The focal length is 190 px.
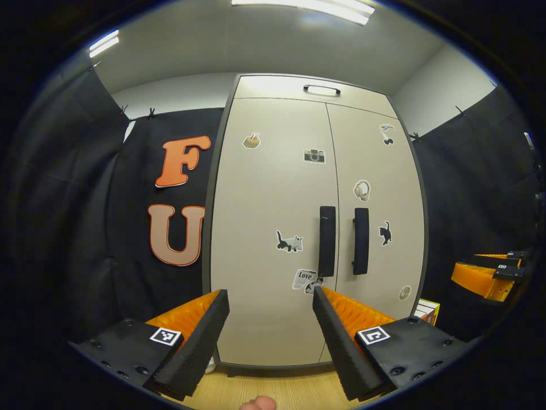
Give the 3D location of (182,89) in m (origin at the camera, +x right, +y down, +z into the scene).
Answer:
(-0.686, -1.010, 0.999)

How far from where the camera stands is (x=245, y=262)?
32.9 cm

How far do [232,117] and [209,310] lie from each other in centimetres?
45.1

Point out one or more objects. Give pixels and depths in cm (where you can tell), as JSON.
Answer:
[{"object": "handle", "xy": [321, 89], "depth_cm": 43.2}, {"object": "pale shoe cabinet", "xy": [271, 228], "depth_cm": 34.2}, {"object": "small colourful box", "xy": [427, 310]}]

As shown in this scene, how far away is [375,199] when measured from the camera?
35.0cm

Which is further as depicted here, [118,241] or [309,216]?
[118,241]

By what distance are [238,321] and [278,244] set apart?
0.22m

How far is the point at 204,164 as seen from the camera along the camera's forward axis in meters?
0.85

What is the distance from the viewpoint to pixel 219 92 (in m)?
1.01

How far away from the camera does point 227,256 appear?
12.96 inches

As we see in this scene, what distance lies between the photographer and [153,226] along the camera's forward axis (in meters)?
0.74

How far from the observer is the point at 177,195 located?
2.600ft

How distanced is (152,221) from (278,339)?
78.5cm

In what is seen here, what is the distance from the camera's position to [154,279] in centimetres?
71.6

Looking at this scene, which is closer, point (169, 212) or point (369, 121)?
point (369, 121)

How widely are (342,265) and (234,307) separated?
24.1cm

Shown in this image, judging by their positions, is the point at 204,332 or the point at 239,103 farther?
the point at 239,103

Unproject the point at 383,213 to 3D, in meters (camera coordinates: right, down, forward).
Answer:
(0.239, 0.019, 0.344)
